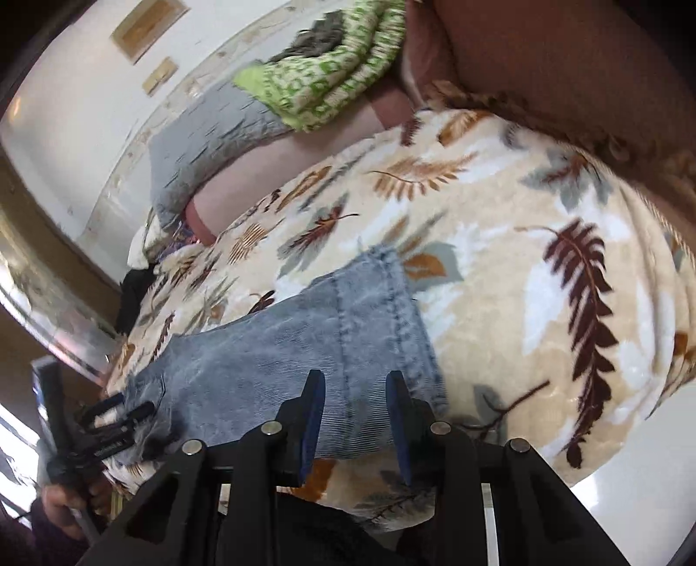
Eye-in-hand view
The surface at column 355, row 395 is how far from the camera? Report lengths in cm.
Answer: It's roughly 18.7 cm from the lens.
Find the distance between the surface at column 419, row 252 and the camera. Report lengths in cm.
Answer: 25.3 cm.
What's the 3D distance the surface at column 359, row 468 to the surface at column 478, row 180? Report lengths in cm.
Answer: 32.8 cm
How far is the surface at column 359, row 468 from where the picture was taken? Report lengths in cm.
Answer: Roughly 17.1 cm.
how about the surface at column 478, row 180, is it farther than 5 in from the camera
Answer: yes
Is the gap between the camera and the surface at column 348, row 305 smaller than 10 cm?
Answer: no
